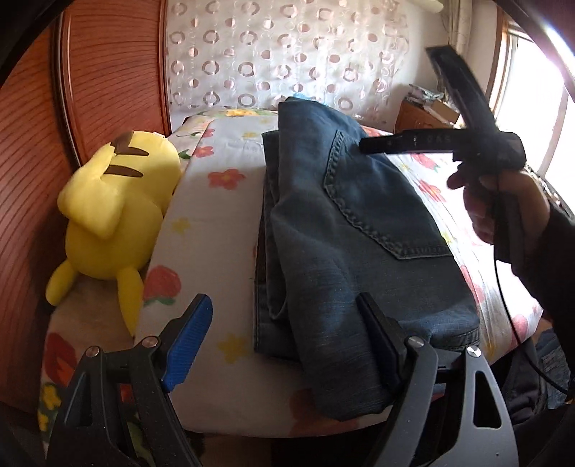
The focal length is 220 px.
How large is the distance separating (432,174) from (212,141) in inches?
14.58

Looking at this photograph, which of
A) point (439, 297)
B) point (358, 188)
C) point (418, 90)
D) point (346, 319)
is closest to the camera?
point (346, 319)

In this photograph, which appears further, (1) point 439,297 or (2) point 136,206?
(2) point 136,206

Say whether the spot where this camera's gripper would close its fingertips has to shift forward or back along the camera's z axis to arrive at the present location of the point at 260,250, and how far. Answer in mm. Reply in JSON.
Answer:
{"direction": "forward", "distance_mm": 39}

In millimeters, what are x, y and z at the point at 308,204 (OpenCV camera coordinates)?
(18, -23, 145)

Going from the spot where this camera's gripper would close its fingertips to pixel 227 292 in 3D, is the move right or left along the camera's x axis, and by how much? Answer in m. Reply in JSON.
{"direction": "left", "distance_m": 0.037}

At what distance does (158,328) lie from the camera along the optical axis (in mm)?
119

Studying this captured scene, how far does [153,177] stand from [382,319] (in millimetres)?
496

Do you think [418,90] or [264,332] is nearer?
[264,332]

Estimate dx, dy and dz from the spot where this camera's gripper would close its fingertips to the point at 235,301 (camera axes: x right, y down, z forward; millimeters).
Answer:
(-30, 6, 9)

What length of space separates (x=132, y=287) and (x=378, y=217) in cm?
38.2

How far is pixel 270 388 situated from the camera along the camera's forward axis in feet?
0.344

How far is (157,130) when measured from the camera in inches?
34.00

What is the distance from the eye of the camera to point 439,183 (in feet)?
0.967

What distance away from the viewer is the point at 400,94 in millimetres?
1581

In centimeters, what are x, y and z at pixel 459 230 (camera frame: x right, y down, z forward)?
(22.1, -1.2, 21.1)

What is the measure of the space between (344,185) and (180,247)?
14.0 cm

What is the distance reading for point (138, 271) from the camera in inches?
14.07

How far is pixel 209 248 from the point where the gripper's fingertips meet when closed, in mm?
72

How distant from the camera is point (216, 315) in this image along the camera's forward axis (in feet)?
0.432

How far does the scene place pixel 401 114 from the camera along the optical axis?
170.9 cm

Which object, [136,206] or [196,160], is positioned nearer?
[196,160]

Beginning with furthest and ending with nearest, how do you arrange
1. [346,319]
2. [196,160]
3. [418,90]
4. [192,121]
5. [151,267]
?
[418,90], [192,121], [196,160], [151,267], [346,319]

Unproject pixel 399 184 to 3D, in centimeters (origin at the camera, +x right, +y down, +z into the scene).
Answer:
(10.7, -5.0, 17.7)

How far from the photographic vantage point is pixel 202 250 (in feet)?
0.537

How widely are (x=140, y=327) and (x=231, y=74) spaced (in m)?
2.009

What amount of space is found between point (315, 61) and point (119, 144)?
5.966ft
